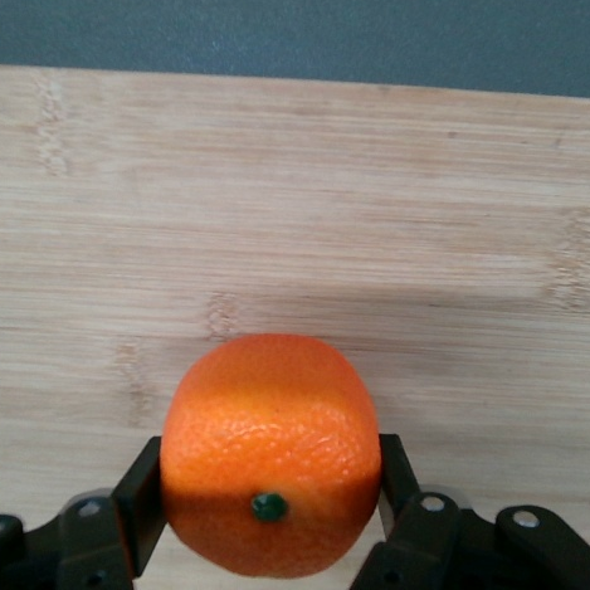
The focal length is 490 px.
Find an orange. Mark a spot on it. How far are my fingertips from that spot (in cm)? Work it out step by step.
Where the fingertips would meet: at (276, 477), depth: about 16.4 cm
Orange: at (271, 457), depth: about 11.9 cm
Forward = object depth - fingertip depth = 11.9 - 16.4 = -4.5 cm
Right of the fingertips: about 0.2 cm
Down from the fingertips: about -2.2 cm
Total distance = sqrt(forward^2 + right^2 + down^2) = sqrt((-4.5)^2 + 0.2^2 + (-2.2)^2) = 5.0 cm
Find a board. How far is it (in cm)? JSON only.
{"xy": [495, 249], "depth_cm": 16.9}
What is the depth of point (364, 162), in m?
0.164
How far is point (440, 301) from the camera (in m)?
0.173
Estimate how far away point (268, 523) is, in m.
0.122
